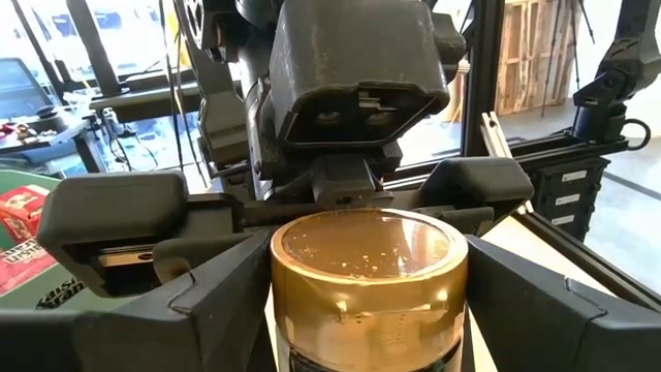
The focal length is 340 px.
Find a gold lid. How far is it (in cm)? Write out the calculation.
Position in the image: (368, 248)
Edge pixels: (273, 289), (465, 289)
Apparent span = 465 − 273 = 192 px
True span ≈ 5.0 cm
Distance from the camera = focal length × true span / apparent span = 340 × 5.0 / 192 = 8.9 cm
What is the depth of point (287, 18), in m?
0.091
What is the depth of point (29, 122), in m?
1.578
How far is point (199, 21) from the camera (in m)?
0.200
